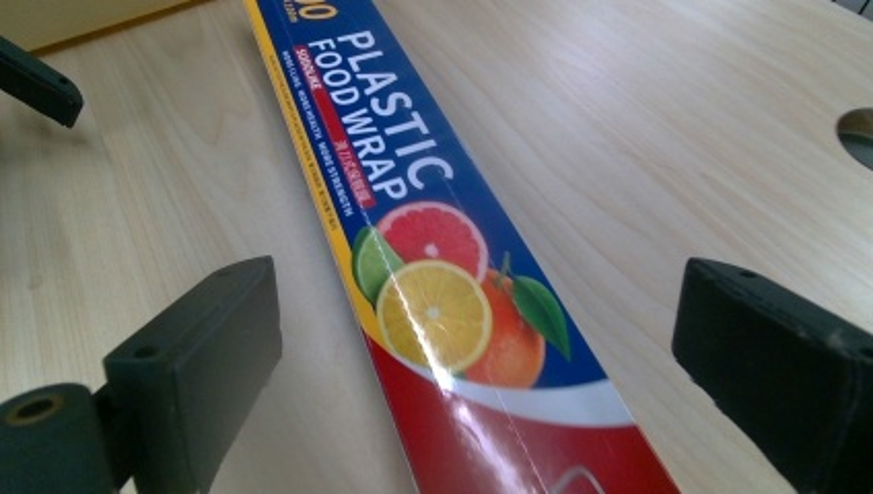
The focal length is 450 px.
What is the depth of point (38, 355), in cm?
16.6
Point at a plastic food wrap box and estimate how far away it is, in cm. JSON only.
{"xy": [513, 420], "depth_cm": 10.4}
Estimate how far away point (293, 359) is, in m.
0.163
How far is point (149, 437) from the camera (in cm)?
6.0
